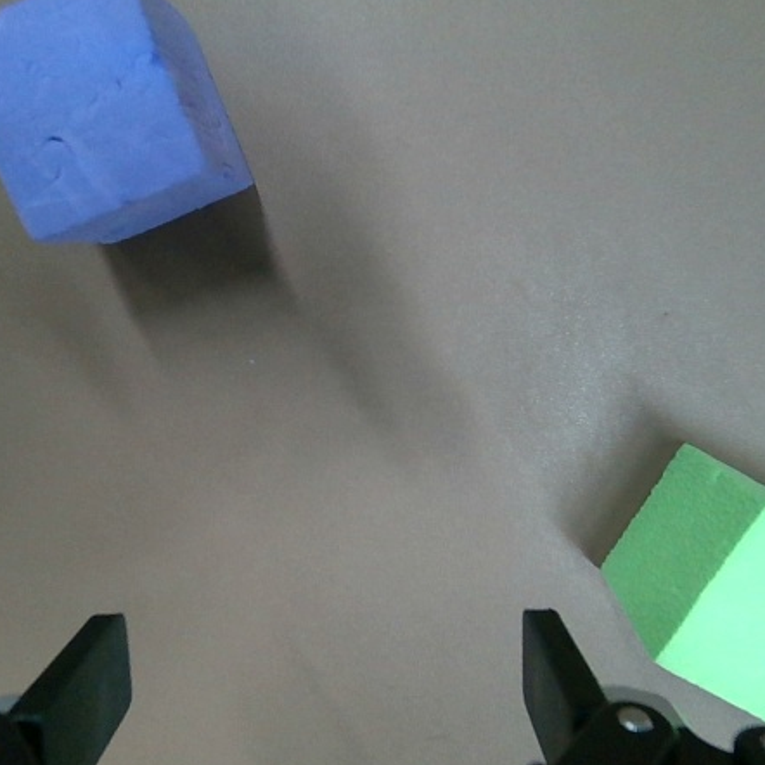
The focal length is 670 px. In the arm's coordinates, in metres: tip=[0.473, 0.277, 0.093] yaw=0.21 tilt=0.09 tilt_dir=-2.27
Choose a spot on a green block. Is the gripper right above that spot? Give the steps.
Green block: pixel (750, 596)
Where the gripper would land: (359, 485)
Gap right in the image ≈ 0.122 m
Gap up in the image ≈ -0.014 m
Image right, in the arm's axes = (cos(yaw), sin(yaw)) = (cos(0.21), sin(0.21)) = (0.978, 0.208)
Image up, in the arm's axes = (-sin(yaw), cos(yaw)) = (-0.208, 0.978)
Move = gap right × image right + gap up × image up = 0.122 × (0.978, 0.208) + (-0.014) × (-0.208, 0.978) = (0.122, 0.012) m
Goal = tip + move = (0.473, 0.277) + (0.122, 0.012) = (0.595, 0.289) m
Distance to move = √(0.122² + 0.012²) = 0.123 m
Lined up (within 0.02 m)? 0.123 ≥ 0.02, so no
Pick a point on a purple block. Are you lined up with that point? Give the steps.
Purple block: pixel (87, 94)
Where the gripper would land: (359, 485)
Gap right in the image ≈ -0.070 m
Gap up in the image ≈ 0.132 m
Image right, in the arm's axes = (cos(yaw), sin(yaw)) = (cos(0.21), sin(0.21)) = (0.978, 0.208)
Image up, in the arm's axes = (-sin(yaw), cos(yaw)) = (-0.208, 0.978)
Move = gap right × image right + gap up × image up = -0.070 × (0.978, 0.208) + 0.132 × (-0.208, 0.978) = (-0.096, 0.115) m
Goal = tip + move = (0.473, 0.277) + (-0.096, 0.115) = (0.377, 0.392) m
Distance to move = √((-0.096)² + 0.115²) = 0.150 m
Lined up (within 0.02 m)? 0.150 ≥ 0.02, so no
